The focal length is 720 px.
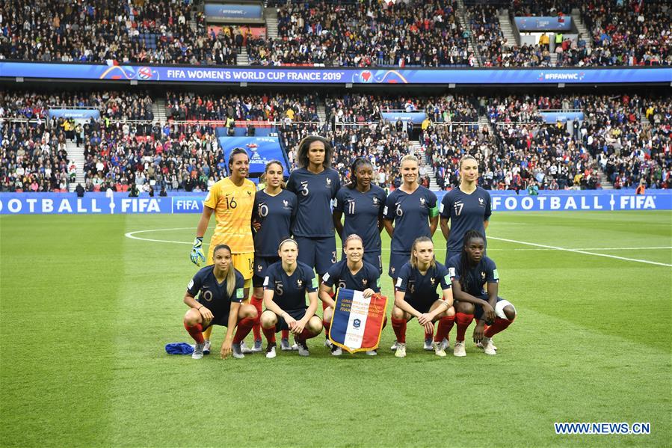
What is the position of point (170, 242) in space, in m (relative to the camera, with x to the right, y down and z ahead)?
(-4.42, 0.50, 19.27)

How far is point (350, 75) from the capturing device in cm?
4500

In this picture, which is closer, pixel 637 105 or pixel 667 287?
pixel 667 287

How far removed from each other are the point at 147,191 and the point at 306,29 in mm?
19005

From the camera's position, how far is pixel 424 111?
152ft

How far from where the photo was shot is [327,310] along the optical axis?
23.7ft

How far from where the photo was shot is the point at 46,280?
12.3 m

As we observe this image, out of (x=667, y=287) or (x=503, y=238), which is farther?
(x=503, y=238)

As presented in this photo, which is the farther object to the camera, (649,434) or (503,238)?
(503,238)

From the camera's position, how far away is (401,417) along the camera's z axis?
496cm

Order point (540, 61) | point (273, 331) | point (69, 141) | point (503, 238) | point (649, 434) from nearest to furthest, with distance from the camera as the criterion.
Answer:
1. point (649, 434)
2. point (273, 331)
3. point (503, 238)
4. point (69, 141)
5. point (540, 61)

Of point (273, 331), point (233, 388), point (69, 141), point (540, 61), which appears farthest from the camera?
point (540, 61)

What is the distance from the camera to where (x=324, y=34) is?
48344 millimetres

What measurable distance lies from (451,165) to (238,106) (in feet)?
45.4

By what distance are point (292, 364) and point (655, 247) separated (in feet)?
44.6

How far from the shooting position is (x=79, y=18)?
149 feet

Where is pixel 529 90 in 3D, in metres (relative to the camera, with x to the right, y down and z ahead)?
(13.18, -9.06, 49.00)

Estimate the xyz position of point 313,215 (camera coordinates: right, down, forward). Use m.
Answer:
(-0.23, -0.09, 7.43)

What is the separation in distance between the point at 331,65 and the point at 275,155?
8007 millimetres

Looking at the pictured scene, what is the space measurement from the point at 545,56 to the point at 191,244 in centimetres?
3604

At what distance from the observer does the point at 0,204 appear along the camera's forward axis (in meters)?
32.6

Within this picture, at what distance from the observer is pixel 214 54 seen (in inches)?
1778

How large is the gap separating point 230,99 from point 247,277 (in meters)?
39.9
